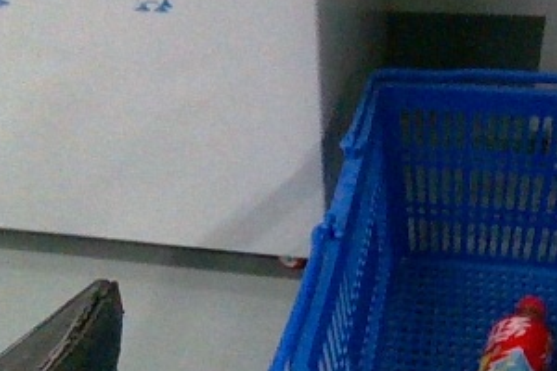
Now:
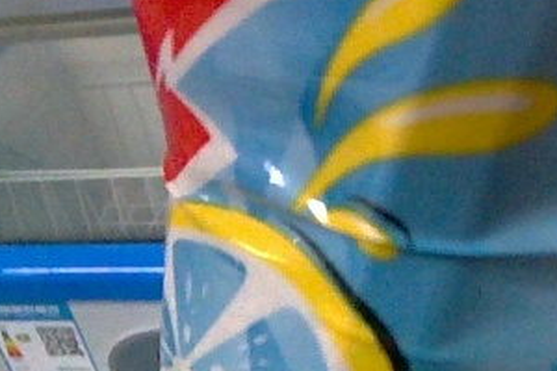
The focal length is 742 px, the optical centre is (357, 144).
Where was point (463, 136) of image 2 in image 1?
out of view
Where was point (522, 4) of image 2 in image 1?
out of view
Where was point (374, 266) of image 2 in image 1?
out of view
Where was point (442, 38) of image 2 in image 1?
out of view
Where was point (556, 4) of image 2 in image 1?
out of view
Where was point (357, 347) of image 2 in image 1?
out of view
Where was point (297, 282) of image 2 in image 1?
out of view
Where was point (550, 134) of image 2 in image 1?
out of view
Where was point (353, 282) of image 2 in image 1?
out of view
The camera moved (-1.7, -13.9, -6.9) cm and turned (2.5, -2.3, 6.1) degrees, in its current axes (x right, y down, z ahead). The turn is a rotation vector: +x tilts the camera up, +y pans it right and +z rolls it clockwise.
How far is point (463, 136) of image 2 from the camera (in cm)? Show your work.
Match in image 1: out of view, so can't triangulate
Estimated depth ≈ 6.8 cm
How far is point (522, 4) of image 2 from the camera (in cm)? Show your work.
Match in image 1: out of view, so can't triangulate
Estimated depth ≈ 6.5 cm
